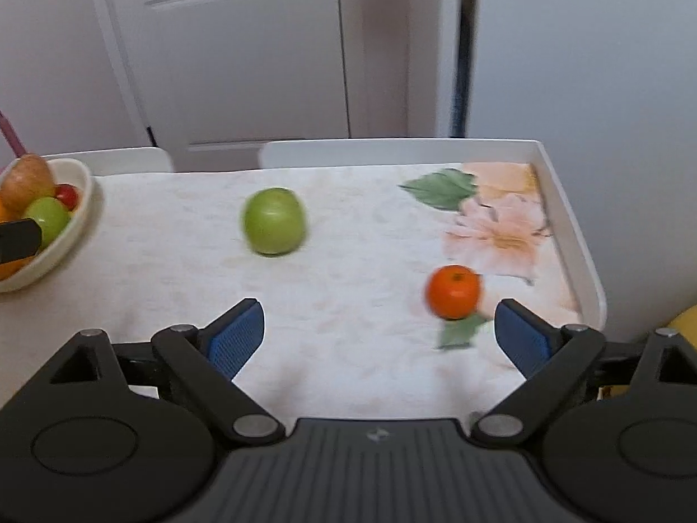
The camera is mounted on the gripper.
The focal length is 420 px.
Query: how wide would u say the green apple at 275,220 is
Roughly is fine.
Result: 2 in.
Query: Camera-to-mandarin at 453,291 range? Roughly is fine.
Result: 11 in.
Query: Please identify which of the counter at 359,309 and the bowl at 83,220 is nearest the camera.
Result: The counter.
